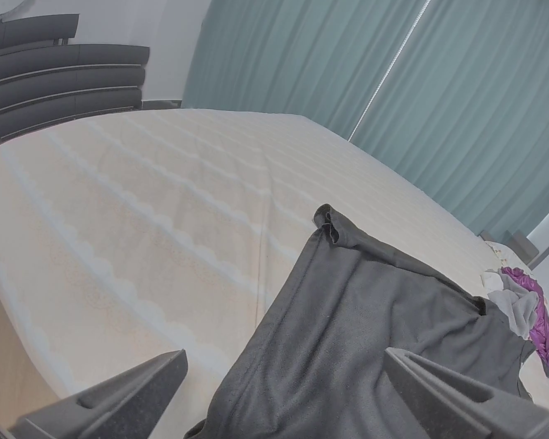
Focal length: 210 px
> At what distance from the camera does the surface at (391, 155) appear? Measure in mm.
Maybe 1434 millimetres.
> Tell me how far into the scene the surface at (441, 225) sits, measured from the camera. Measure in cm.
It's 73.1 centimetres away.
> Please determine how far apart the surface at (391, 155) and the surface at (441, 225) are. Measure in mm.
They're about 876 millimetres apart.
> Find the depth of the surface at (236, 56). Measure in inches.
62.7 inches.
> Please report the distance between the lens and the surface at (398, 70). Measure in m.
1.181 metres or so.
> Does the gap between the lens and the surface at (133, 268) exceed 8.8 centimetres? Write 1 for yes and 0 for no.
1
